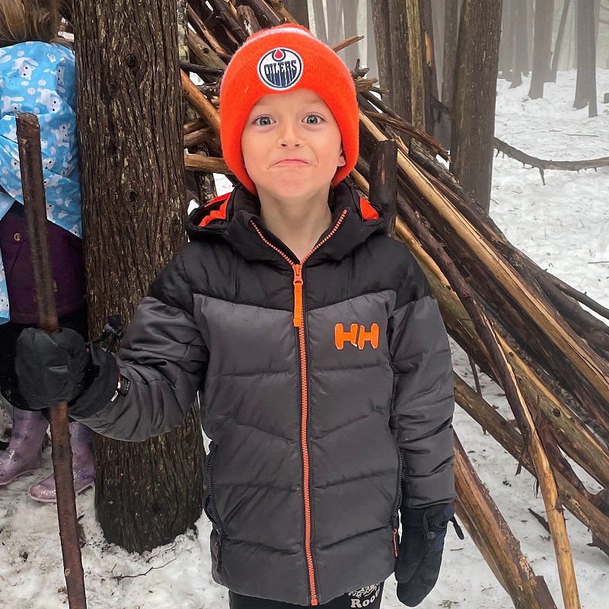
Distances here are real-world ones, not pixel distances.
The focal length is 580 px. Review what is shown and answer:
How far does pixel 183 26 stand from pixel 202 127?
1.51 feet

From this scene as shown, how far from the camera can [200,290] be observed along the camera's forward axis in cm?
145

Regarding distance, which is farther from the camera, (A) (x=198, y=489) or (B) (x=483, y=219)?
(B) (x=483, y=219)

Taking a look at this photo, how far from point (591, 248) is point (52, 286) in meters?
6.87

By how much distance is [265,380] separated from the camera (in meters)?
1.44

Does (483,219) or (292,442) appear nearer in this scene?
(292,442)

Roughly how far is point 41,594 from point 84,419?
1.54 meters

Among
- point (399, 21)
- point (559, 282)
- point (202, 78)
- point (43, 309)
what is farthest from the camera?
point (399, 21)

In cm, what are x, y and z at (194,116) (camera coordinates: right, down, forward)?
(-52, -89, 278)

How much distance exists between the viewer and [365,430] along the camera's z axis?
59.4 inches

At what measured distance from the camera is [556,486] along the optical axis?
101 inches

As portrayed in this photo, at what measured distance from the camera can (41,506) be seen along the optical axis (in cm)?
270

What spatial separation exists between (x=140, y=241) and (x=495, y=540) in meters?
1.83

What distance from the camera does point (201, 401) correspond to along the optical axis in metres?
1.55

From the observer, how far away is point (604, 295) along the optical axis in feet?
18.7

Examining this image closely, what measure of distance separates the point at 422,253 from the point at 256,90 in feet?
5.43

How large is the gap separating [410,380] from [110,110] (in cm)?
142

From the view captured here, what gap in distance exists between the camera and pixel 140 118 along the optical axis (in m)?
2.09

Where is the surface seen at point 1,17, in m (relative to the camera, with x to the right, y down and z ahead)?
(-1.08, -1.03, 2.09)

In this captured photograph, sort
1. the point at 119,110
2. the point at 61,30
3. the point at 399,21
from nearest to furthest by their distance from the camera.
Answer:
1. the point at 119,110
2. the point at 61,30
3. the point at 399,21

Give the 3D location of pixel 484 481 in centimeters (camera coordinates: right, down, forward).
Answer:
(102, 100, 331)

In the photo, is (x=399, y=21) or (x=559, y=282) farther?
(x=399, y=21)

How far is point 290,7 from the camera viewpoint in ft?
17.6
